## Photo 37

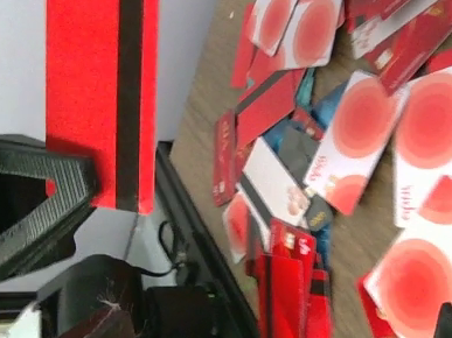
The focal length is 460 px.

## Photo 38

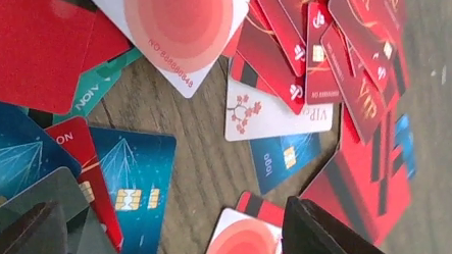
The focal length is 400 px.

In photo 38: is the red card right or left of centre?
left
